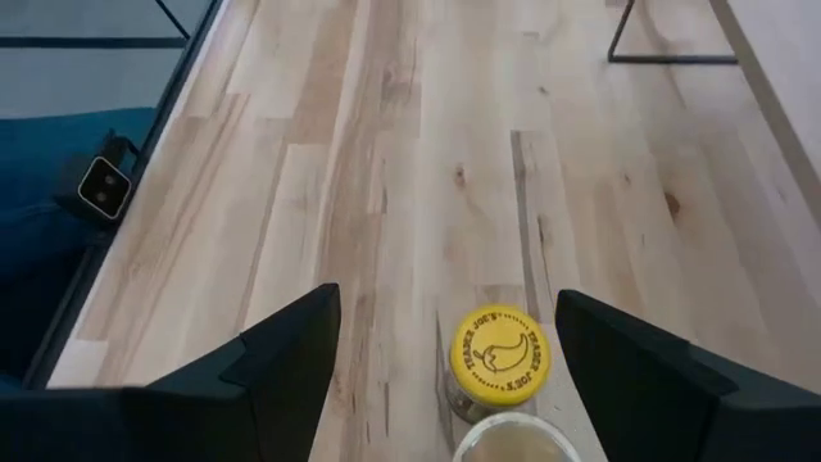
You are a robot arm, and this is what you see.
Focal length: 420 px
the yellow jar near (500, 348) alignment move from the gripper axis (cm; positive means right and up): [3.2, -6.7]
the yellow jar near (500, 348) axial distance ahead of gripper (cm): 7.4
